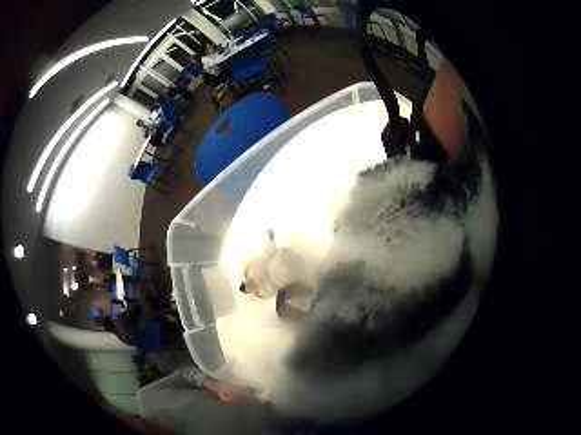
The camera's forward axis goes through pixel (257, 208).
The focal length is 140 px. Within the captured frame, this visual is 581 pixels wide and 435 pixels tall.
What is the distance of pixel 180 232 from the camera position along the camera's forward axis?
26.1 centimetres

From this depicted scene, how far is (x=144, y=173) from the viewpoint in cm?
216.3

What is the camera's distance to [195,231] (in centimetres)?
28.3

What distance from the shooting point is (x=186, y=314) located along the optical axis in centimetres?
18.7

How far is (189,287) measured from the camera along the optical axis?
218 millimetres

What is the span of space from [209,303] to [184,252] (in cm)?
11.1

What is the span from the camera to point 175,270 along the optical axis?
0.22m

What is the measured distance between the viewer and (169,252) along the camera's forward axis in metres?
0.23

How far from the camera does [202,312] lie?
20.5 cm

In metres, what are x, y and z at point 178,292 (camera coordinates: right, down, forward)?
(-0.139, 0.150, 0.203)

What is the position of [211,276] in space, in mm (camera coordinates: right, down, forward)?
(-94, 140, 261)

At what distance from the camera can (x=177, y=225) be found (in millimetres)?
254

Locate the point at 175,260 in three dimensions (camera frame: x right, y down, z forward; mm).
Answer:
(-157, 100, 234)
